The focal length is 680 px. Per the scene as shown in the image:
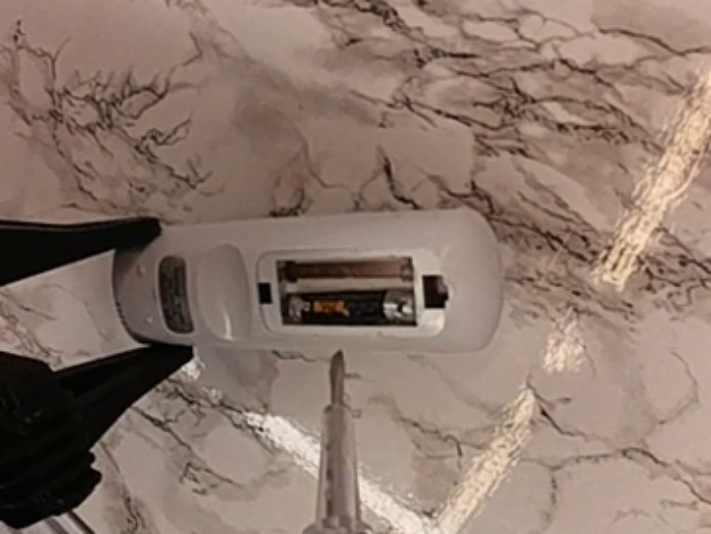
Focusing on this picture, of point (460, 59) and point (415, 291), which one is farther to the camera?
point (460, 59)

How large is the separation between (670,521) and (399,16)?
0.802 feet

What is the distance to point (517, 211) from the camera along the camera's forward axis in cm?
27.0

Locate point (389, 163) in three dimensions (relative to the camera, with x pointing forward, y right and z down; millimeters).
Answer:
(290, 15, -44)

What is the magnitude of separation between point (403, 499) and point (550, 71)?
0.191 metres

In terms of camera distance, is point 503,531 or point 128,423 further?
point 128,423

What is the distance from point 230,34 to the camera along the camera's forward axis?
1.060ft

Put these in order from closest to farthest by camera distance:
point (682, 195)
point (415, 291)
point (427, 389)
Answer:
point (415, 291), point (682, 195), point (427, 389)

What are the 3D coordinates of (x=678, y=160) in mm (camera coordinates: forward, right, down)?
(248, 129, -43)

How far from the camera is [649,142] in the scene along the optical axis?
252 millimetres

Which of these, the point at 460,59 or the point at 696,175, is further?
the point at 460,59

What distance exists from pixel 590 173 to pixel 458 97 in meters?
0.065

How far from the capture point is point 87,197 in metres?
0.350

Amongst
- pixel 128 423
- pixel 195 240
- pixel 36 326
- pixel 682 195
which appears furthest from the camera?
pixel 36 326

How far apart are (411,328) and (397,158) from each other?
108 mm

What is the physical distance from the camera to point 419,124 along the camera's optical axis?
28.6cm

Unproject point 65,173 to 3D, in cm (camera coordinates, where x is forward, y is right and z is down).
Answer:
(35.7, -16.3, -5.3)

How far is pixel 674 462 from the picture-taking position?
0.241m

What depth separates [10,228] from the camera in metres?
0.190

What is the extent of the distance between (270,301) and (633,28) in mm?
185

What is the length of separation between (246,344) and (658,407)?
0.160 meters

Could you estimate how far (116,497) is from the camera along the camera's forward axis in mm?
332

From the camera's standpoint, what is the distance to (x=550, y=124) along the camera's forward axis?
0.874 feet
